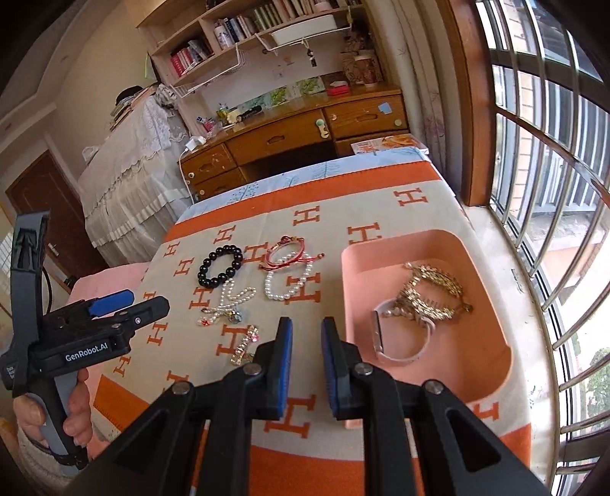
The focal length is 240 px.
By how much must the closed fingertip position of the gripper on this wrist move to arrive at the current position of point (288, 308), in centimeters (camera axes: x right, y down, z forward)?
(-2.3, 1.8, 14.7)

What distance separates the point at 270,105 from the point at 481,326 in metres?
1.593

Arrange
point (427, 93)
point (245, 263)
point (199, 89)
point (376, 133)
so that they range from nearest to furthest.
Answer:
point (245, 263) < point (427, 93) < point (376, 133) < point (199, 89)

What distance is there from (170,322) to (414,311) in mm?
356

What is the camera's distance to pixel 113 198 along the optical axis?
122.8 cm

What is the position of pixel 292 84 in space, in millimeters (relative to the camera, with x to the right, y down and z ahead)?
(-85, -1111, 1142)

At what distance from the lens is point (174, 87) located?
91.1 cm

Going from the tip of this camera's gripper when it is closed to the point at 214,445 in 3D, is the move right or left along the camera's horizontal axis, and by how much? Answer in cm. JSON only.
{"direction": "left", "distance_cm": 2.4}

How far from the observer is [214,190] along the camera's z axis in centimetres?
119.4

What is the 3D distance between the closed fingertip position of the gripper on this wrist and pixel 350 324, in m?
0.085

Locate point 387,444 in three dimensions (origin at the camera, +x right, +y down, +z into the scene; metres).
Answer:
(0.021, 0.046, 0.043)

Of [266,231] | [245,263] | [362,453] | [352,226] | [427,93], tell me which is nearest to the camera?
[362,453]

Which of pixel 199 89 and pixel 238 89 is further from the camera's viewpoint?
pixel 238 89

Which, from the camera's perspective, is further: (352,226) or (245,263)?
(245,263)

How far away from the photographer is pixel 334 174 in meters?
0.458

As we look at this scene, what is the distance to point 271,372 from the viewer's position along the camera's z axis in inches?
3.06

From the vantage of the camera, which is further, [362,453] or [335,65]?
[335,65]

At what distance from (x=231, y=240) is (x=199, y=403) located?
38.2 centimetres

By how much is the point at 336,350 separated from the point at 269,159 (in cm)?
117.3

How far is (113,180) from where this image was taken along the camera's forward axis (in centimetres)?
118.4

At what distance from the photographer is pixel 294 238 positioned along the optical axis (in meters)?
0.345

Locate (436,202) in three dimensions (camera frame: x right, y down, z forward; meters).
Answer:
(0.199, -0.093, 0.306)

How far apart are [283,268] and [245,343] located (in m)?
0.115

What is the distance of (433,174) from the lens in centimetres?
35.3

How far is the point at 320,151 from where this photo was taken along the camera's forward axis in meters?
0.989

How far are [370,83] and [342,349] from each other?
1.199 m

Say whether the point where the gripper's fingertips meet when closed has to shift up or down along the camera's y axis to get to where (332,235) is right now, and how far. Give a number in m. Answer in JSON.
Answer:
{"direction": "up", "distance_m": 0.077}
